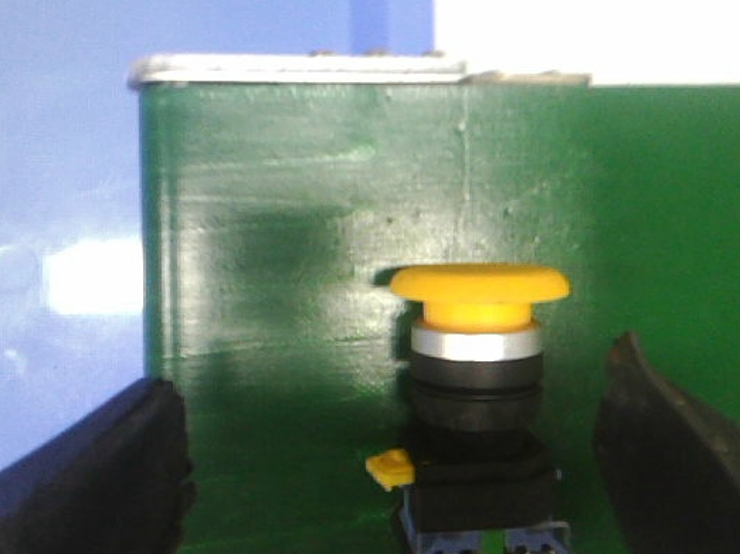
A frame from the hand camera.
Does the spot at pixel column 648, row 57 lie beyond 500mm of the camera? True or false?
false
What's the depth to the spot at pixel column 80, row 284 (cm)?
The camera is 22.6cm from the spot at pixel column 80, row 284.
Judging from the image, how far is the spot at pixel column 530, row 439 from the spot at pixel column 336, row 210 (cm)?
Roughly 6.9cm in a straight line.
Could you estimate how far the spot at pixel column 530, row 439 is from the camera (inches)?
It's about 6.0in away.
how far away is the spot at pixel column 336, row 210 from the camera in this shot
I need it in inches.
6.6in.
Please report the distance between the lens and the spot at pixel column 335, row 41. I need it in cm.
The spot at pixel column 335, row 41 sits about 23.1cm away.
